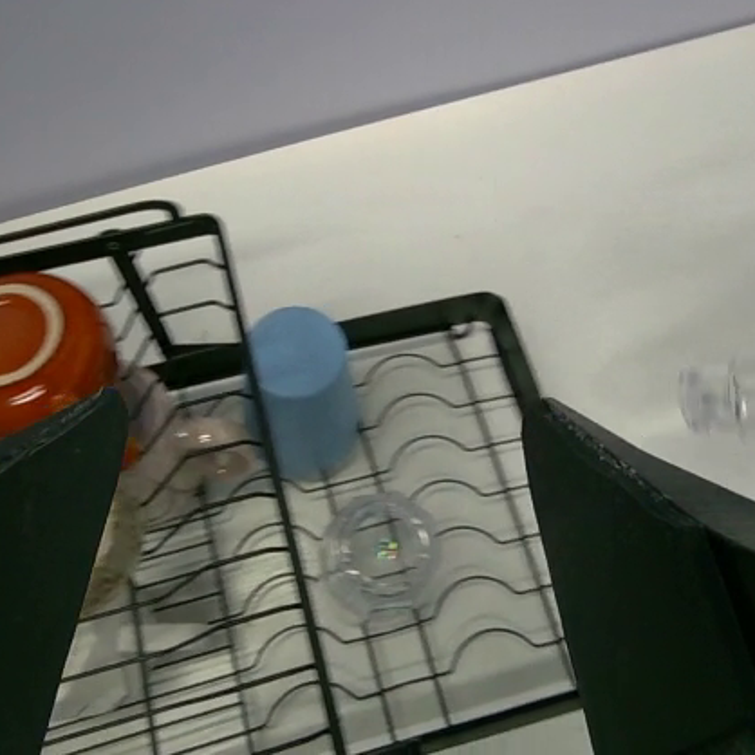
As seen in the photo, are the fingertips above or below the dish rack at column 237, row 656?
above
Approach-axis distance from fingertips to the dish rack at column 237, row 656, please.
roughly 0.048 meters
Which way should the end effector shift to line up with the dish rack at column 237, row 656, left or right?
left
